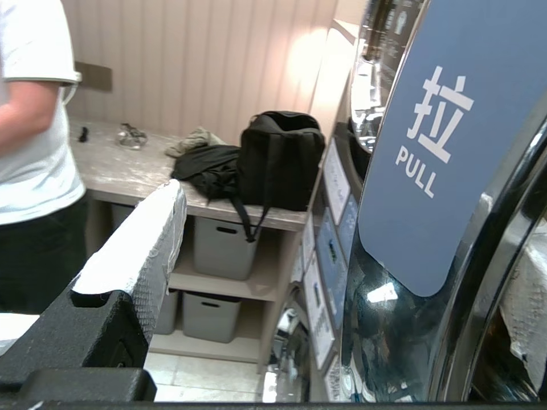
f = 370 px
In terms of distance to the camera, between the point at column 162, row 107 and the point at column 330, row 306 the larger belongs to the point at column 162, row 107.
Going straight from the point at column 183, row 32 to the point at column 56, row 107 covers 0.63m.
Measured in 3D, the distance from the point at column 330, row 306 to the point at column 330, row 167 is 0.31m.
